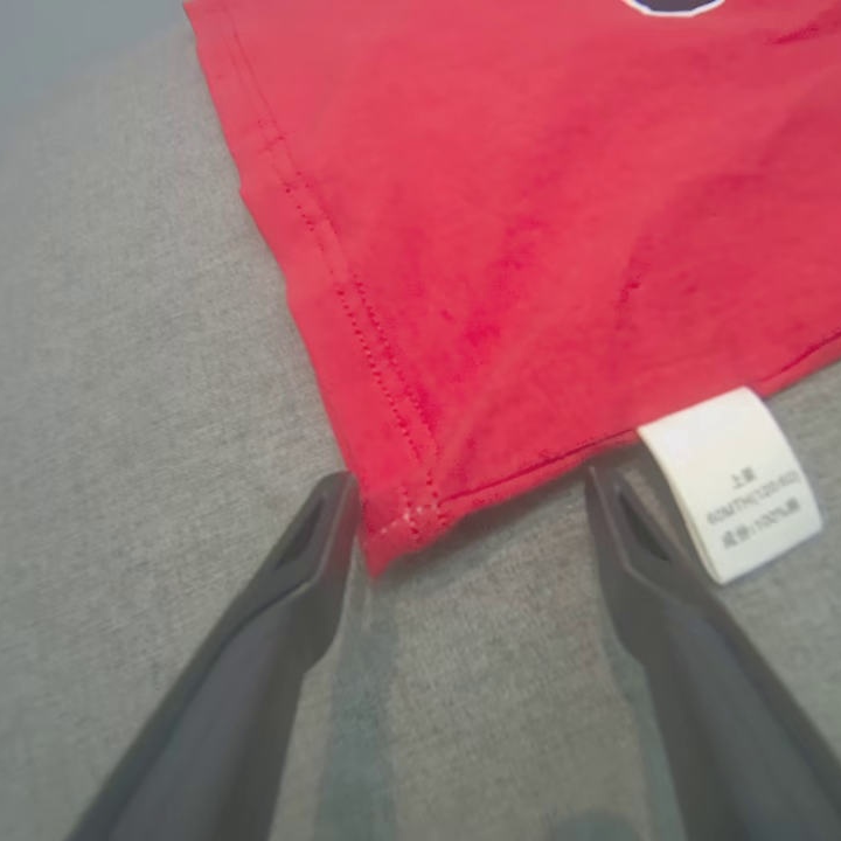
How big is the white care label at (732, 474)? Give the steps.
Physical size ≈ 3.1 cm
Edges: (698, 405), (773, 558)
Size in pixels = √((773 - 698)² + (558 - 405)²) = 170 px
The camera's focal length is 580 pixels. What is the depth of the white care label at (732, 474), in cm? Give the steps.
Depth = focal length × physical size / size in pixels = 580 × 3.1 / 170 = 10.6 cm
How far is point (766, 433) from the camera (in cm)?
10.6
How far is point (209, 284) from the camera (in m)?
0.158
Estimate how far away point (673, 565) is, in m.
0.081
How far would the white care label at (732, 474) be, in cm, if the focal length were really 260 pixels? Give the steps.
Depth = focal length × physical size / size in pixels = 260 × 3.1 / 170 = 4.7 cm
